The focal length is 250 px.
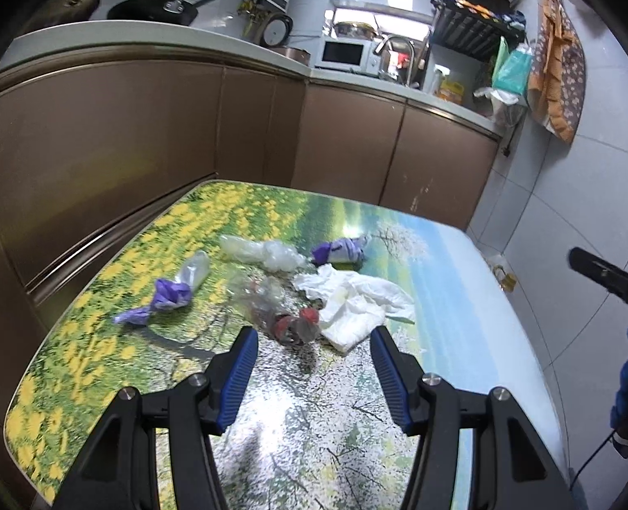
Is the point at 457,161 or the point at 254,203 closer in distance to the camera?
the point at 254,203

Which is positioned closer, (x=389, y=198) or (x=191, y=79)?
(x=191, y=79)

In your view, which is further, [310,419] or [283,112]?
[283,112]

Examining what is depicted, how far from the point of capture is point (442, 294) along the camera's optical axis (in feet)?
1.005

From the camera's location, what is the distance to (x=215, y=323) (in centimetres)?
21.7

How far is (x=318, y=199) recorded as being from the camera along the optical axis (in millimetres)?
487

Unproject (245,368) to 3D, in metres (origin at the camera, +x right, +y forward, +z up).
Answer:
(-0.028, 0.091, -0.046)

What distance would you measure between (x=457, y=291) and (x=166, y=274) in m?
0.387

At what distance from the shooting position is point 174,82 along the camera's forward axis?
1.197ft

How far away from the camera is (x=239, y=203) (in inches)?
16.78

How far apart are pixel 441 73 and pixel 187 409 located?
1.758 m

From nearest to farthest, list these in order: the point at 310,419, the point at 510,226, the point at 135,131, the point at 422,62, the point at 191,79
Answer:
the point at 310,419 < the point at 135,131 < the point at 191,79 < the point at 510,226 < the point at 422,62

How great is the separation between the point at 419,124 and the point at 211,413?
1.151 metres

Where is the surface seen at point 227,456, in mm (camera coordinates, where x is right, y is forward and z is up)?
(-59, 122, -136)

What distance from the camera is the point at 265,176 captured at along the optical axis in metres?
0.956

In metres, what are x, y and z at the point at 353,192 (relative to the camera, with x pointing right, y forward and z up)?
(0.188, 1.170, 0.302)

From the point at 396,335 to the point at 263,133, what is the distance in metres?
0.811

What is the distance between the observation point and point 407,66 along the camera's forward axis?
3.857 feet

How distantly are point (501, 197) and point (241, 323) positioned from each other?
103.0 cm

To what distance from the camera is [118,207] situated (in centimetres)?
36.8

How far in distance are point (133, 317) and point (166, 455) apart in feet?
0.423

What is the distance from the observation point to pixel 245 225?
36.7 centimetres

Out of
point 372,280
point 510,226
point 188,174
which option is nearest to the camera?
point 372,280
